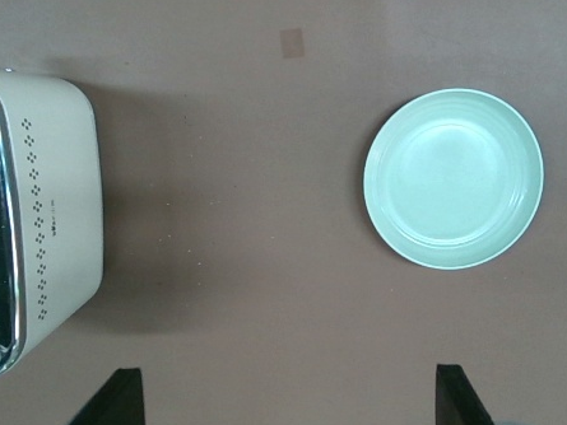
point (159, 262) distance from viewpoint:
57.4 cm
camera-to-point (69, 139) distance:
46.8 cm
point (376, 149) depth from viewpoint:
52.5 cm
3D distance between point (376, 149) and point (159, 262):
27.4 cm
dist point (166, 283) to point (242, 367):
13.5 cm
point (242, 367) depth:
59.7 cm
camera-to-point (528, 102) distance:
52.4 cm
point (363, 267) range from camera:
56.8 cm
